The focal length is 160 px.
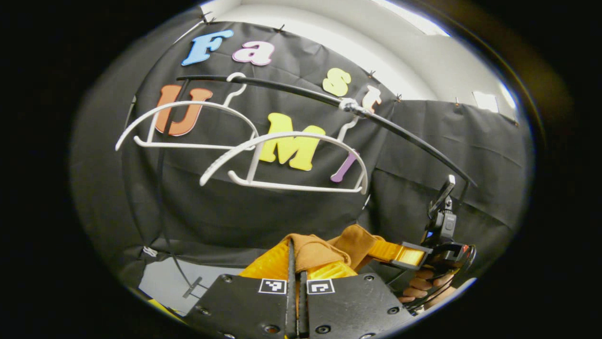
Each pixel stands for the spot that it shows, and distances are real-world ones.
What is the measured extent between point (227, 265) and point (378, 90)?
1810 mm

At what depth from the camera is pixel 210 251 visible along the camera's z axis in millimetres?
743

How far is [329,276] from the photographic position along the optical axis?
6.7 centimetres

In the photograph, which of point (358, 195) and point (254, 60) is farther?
point (358, 195)

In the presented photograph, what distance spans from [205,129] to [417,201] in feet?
3.807

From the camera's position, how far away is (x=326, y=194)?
0.898 meters

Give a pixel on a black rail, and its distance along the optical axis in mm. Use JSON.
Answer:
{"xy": [290, 88], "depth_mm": 228}

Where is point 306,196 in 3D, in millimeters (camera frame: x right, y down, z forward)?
(29, 175, 847)

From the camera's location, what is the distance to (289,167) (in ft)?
2.498

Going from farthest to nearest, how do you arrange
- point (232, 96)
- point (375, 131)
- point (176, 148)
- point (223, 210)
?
point (375, 131), point (223, 210), point (176, 148), point (232, 96)

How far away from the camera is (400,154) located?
2.635ft

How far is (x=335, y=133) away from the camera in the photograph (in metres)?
0.806

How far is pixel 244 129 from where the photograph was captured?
2.068 feet

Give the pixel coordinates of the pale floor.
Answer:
[161,284]

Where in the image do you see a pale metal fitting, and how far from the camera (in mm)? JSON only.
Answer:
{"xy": [347, 105], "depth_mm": 218}

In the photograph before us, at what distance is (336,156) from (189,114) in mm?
807

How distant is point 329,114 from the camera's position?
767 mm

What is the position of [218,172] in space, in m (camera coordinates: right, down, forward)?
(-0.382, 0.013, 0.624)

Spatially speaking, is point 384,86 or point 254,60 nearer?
point 254,60

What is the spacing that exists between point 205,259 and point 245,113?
113.5 cm
